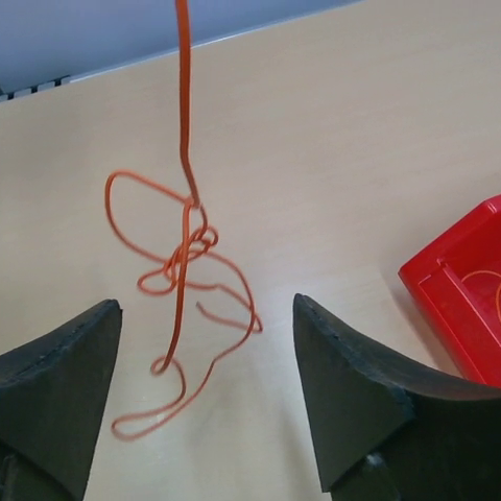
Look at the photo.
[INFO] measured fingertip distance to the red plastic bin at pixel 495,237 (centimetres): 18.4
